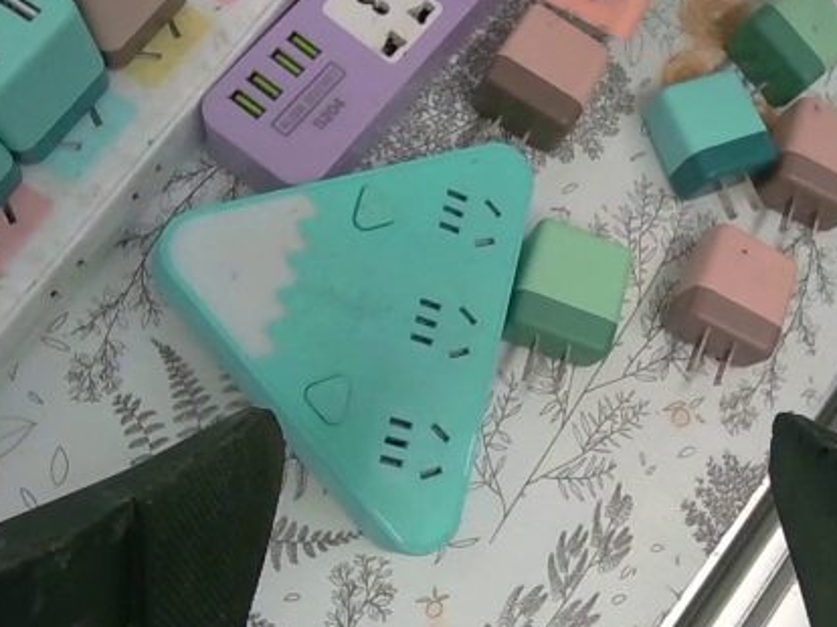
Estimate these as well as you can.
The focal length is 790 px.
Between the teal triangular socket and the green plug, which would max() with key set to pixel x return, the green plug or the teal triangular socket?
the green plug
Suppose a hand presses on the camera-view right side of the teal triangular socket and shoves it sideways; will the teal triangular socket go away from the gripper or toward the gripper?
away from the gripper
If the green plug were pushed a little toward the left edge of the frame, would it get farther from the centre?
no
